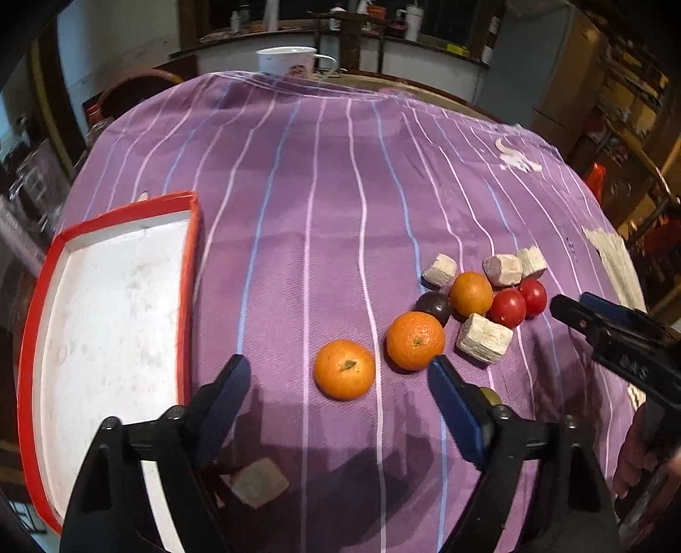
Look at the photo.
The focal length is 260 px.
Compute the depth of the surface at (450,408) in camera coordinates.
About 8.5 centimetres.
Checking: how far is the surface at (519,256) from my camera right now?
19.7 centimetres or so.
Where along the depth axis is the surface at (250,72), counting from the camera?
Looks like 30.2 centimetres.
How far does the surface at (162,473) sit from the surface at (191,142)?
Approximately 34.0 centimetres.
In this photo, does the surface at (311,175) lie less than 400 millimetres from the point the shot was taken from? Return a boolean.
true
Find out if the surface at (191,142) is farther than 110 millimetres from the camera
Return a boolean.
true
